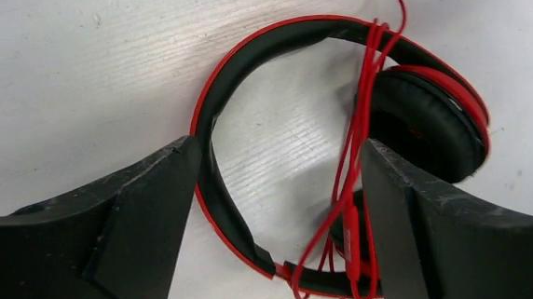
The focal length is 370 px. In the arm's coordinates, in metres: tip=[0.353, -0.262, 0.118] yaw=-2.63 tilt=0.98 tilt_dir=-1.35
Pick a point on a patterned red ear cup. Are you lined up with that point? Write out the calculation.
Patterned red ear cup: pixel (427, 117)
Spot straight below the gripper: (226, 134)
Gap right in the picture ≈ 0.095 m
Gap up in the picture ≈ 0.011 m
Picture right, in the arm's axes = (cos(yaw), sin(yaw)) = (cos(-2.63), sin(-2.63)) = (-0.872, -0.490)
Picture up, in the arm's axes = (-sin(yaw), cos(yaw)) = (0.490, -0.872)
Move = gap right * picture right + gap up * picture up = 0.095 * (-0.872, -0.490) + 0.011 * (0.490, -0.872) = (-0.077, -0.056) m
Goal = tip + move = (0.353, -0.262) + (-0.077, -0.056) = (0.276, -0.318) m
Length of the move = sqrt((-0.077)^2 + (-0.056)^2) = 0.095 m
Lined up (within 0.02 m)? 0.095 >= 0.02, so no
